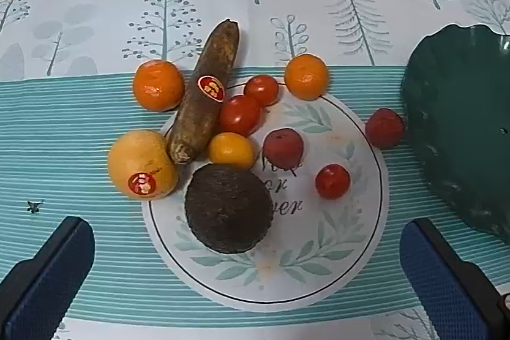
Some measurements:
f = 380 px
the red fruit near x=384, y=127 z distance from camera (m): 0.301
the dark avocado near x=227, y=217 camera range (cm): 23.6
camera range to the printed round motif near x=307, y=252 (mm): 276
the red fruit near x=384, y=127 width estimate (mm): 36
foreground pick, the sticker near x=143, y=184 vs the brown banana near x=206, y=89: sticker
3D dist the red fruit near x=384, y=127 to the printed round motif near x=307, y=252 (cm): 12.1
